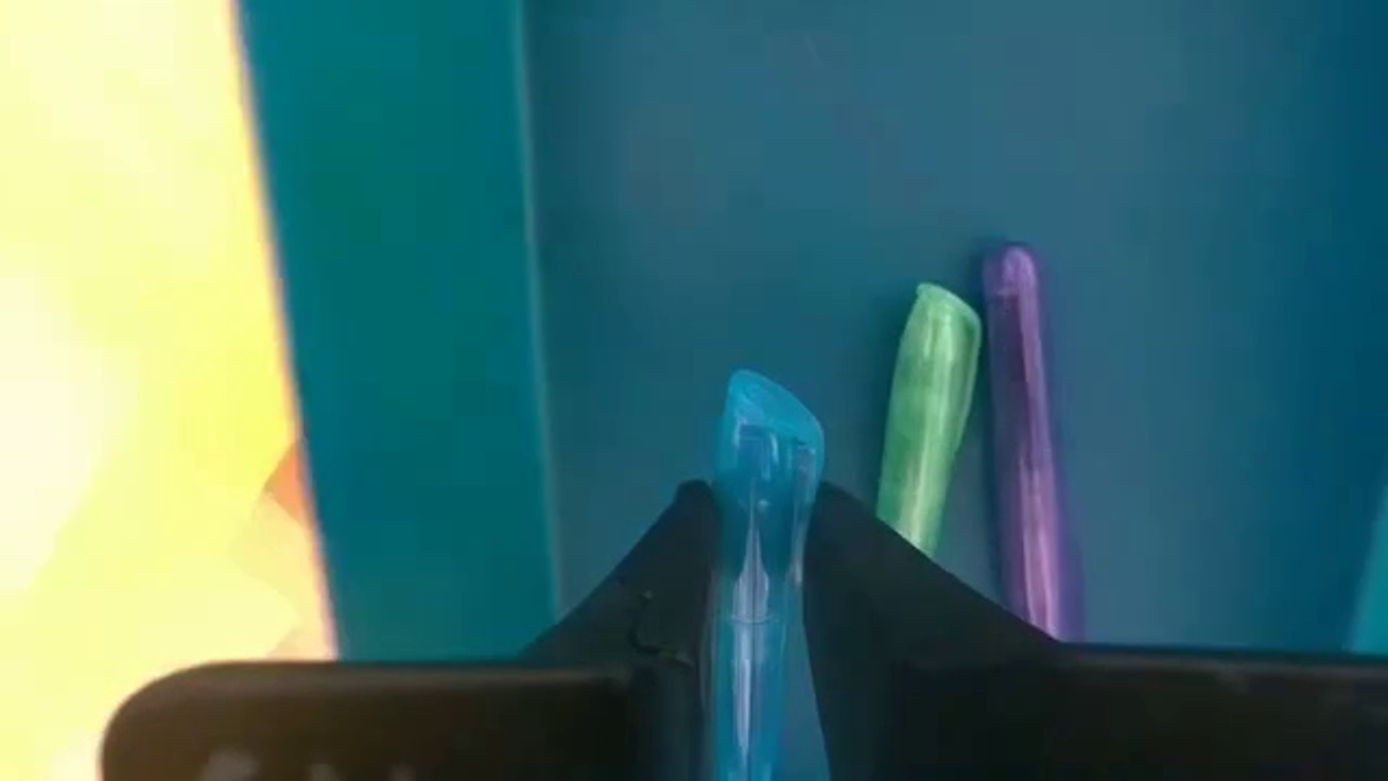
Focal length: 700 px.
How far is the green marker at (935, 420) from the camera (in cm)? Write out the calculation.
Actual size ≈ 1.5 cm
Endpoints: (888, 412), (967, 426)
Size in the image = √((967 − 888)² + (426 − 412)²) = 80 px
Distance = focal length × actual size ÷ size in the image = 700 × 1.5 ÷ 80 = 13.1 cm
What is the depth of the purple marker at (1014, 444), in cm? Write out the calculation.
Actual size ≈ 1.1 cm
Endpoints: (991, 448), (1053, 440)
Size in the image = √((1053 − 991)² + (448 − 440)²) = 63 px
Distance = focal length × actual size ÷ size in the image = 700 × 1.1 ÷ 63 = 12.2 cm
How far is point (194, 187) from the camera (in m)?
0.15
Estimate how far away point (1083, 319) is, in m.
0.14
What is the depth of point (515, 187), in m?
0.14
